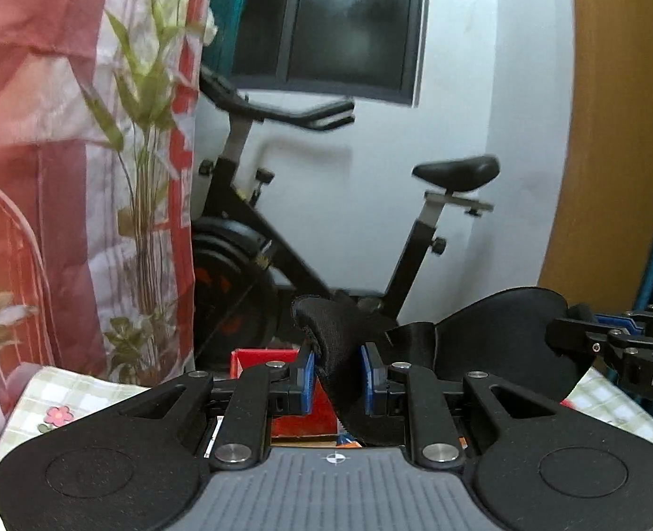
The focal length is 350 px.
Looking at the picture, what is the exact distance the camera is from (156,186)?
67.6 centimetres

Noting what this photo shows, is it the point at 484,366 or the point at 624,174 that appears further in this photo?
the point at 624,174

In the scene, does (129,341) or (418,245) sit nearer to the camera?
(129,341)

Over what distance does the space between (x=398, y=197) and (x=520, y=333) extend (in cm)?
105.1

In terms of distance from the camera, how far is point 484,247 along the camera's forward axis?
1.102 metres

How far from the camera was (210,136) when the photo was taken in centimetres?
100.7

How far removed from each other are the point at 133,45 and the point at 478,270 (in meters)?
1.169

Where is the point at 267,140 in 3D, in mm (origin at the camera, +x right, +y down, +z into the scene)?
(-207, -438, 1171)

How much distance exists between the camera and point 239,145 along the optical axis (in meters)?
0.915

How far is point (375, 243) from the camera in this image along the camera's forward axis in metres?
1.252

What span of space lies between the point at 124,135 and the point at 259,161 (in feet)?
2.260

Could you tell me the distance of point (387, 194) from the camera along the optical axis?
3.945ft

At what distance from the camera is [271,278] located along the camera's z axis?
1.023 m

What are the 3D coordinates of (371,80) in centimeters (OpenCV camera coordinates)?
(16.9, -70.4, 120.3)

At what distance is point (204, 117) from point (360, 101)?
0.526 metres

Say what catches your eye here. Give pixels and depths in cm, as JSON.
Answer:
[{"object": "checked tablecloth", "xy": [84, 395], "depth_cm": 35.9}, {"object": "black eye mask", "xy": [499, 338], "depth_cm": 20.2}]

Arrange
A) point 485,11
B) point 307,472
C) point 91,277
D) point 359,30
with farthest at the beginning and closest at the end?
1. point 359,30
2. point 485,11
3. point 91,277
4. point 307,472

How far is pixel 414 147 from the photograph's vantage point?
114.9 centimetres
